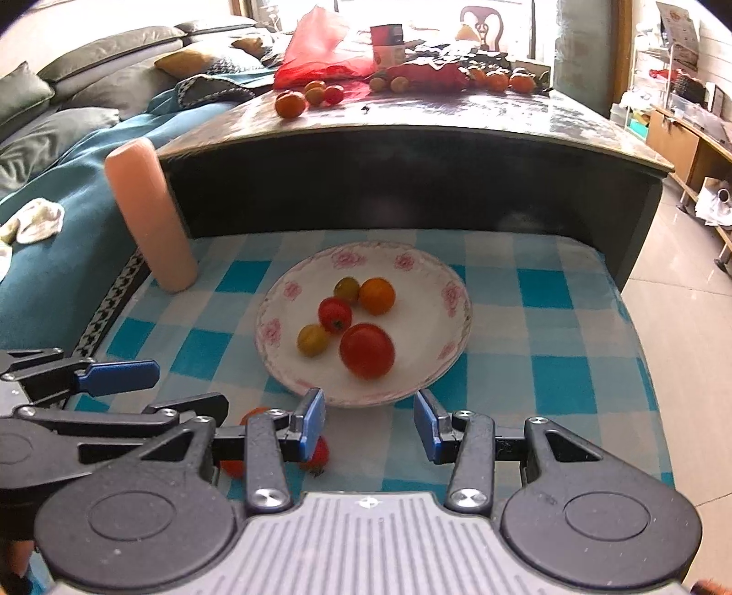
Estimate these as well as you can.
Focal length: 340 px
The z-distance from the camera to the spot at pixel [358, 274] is 13 in.
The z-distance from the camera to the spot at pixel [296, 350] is 11 in.
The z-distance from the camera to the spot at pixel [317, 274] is 13 in.
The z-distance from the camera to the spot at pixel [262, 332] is 11 in.
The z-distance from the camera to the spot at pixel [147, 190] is 11 in.
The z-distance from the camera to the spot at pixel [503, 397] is 10 in.
